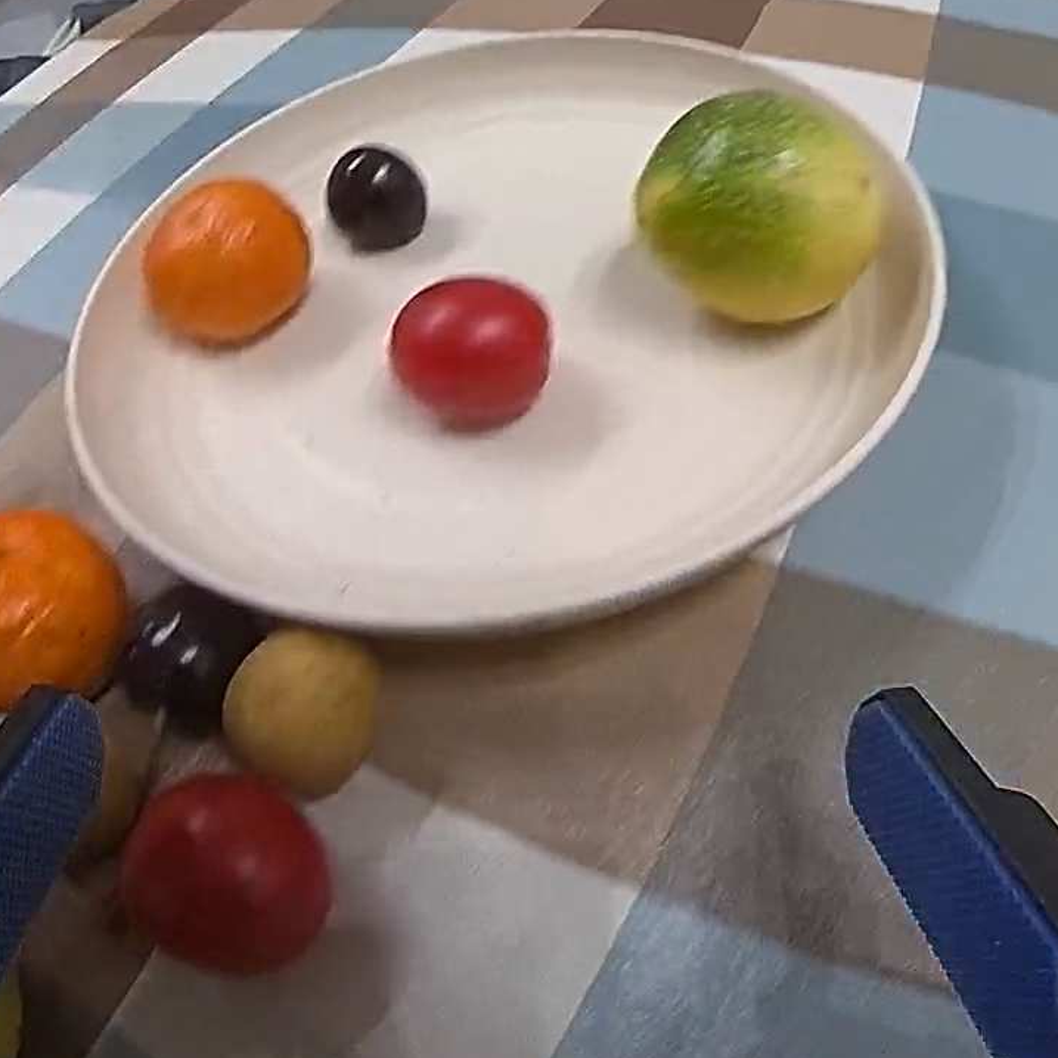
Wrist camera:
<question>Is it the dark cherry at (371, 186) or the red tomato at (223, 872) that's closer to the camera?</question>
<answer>the red tomato</answer>
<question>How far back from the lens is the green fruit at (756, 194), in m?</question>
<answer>~0.180m</answer>
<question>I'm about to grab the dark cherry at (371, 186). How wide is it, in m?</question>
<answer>~0.028m</answer>
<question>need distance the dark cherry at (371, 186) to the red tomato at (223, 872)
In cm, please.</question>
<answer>~18.5cm</answer>
